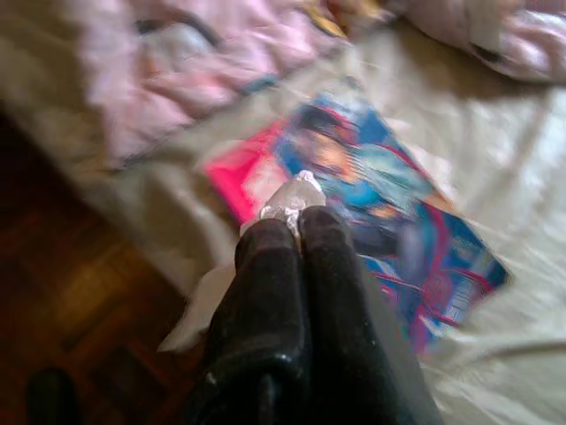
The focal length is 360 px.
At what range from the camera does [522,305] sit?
0.995 ft

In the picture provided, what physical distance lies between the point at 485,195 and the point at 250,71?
0.236m

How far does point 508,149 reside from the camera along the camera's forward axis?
33.2 centimetres

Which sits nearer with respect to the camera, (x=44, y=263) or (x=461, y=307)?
(x=461, y=307)

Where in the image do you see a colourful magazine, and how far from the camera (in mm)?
[380,213], 291 mm

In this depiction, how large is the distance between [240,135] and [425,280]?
192 millimetres

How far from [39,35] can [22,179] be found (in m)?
0.647

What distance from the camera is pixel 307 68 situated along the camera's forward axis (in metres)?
0.319

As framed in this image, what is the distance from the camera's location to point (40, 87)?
1.024 feet

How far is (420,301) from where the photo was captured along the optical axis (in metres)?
0.278

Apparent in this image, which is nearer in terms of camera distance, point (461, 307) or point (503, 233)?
point (461, 307)

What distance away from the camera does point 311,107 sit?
0.303m

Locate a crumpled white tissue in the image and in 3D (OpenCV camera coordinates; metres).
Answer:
(292, 197), at (0.003, -0.004, 0.109)

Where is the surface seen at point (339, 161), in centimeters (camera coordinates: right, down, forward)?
(4.8, -4.1, 29.7)

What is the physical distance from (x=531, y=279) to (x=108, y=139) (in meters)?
0.377

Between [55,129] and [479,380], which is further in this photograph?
[55,129]

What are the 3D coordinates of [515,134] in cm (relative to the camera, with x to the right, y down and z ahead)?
(22.3, -7.3, 33.6)

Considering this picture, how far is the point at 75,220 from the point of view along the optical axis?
810 mm

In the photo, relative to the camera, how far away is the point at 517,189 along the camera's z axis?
0.323 m
